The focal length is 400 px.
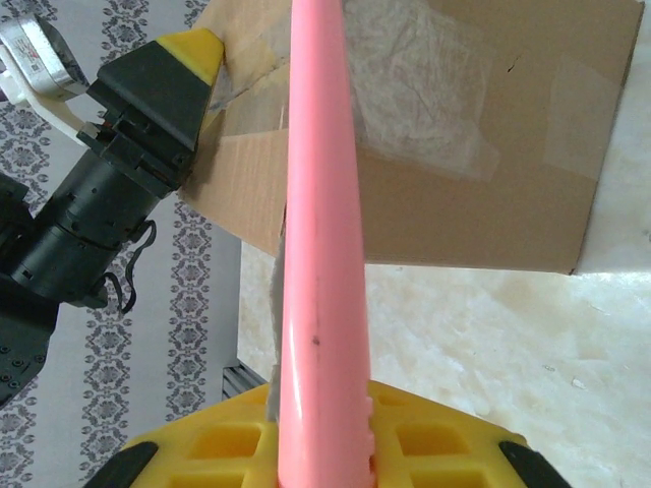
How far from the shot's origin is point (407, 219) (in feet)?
0.49

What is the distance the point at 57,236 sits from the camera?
263 mm

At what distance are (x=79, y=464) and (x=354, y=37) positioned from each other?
0.81 metres

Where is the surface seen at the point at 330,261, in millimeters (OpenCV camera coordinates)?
(1, 2, 60)

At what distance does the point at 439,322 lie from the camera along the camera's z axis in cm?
29.0

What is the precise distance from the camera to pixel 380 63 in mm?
126

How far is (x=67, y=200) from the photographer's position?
26.1cm

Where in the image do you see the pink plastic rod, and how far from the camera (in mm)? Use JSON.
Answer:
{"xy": [320, 305], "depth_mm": 58}

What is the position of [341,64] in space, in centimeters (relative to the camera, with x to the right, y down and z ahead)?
(0.3, -3.5, 7.7)

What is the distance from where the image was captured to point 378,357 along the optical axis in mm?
351

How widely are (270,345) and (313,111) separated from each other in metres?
0.54

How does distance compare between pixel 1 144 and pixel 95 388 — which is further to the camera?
pixel 95 388

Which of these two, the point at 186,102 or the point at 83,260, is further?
the point at 83,260

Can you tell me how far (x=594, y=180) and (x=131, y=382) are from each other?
2.448ft

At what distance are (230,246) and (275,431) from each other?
2.443 ft

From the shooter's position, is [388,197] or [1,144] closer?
[388,197]

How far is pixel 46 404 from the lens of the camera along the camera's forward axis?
2.101 feet

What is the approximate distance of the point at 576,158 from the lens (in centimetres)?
18.7
